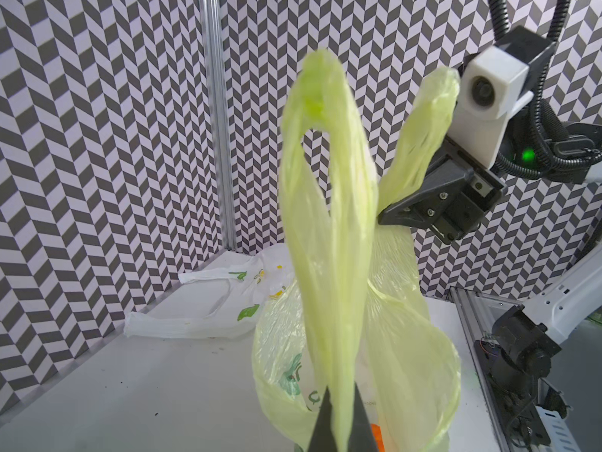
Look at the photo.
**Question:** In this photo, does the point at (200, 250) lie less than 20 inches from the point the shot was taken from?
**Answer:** No.

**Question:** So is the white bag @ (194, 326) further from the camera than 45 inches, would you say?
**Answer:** No.

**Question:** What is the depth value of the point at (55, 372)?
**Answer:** Roughly 17.8 inches.

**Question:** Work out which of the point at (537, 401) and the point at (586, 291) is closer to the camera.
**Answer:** The point at (586, 291).

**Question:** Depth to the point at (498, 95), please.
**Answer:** Roughly 6.4 inches.

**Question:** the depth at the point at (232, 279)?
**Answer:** Roughly 27.5 inches.

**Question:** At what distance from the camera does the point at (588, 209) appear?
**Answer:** Roughly 21.2 inches.

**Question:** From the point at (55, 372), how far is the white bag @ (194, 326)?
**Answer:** Roughly 8.3 inches.

